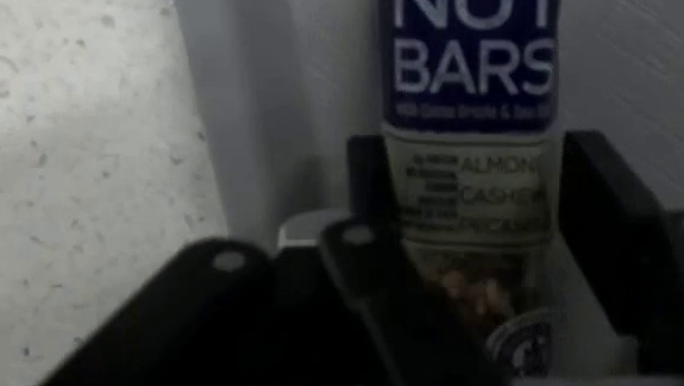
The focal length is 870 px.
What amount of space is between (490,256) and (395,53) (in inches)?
1.77

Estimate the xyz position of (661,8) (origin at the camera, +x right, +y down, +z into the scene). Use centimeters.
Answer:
(6.4, -3.7, 17.3)

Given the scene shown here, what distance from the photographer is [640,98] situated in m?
0.180

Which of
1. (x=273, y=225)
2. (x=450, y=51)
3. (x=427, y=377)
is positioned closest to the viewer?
(x=427, y=377)

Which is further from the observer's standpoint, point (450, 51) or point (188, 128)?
point (188, 128)

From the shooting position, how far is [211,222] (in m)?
0.204

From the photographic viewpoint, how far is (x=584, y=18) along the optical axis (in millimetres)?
176

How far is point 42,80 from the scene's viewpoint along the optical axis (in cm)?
19.6

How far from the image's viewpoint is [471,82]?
0.164m

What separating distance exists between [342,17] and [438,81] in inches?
1.13

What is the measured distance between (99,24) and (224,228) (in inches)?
2.15

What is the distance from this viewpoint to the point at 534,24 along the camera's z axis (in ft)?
0.520

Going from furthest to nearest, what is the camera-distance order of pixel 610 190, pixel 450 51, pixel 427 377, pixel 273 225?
pixel 273 225, pixel 450 51, pixel 610 190, pixel 427 377

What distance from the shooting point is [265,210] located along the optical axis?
7.21 inches

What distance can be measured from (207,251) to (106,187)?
3.48 inches

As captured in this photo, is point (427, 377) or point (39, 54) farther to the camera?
point (39, 54)

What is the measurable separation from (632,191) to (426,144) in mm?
43

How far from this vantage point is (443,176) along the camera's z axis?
0.172 m

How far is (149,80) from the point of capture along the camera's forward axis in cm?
19.3

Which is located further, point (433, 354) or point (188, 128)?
point (188, 128)

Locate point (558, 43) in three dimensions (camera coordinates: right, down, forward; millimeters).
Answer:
(45, -31, 178)

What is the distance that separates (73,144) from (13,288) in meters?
0.042

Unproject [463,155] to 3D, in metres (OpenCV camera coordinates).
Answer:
(0.023, -0.007, 0.169)
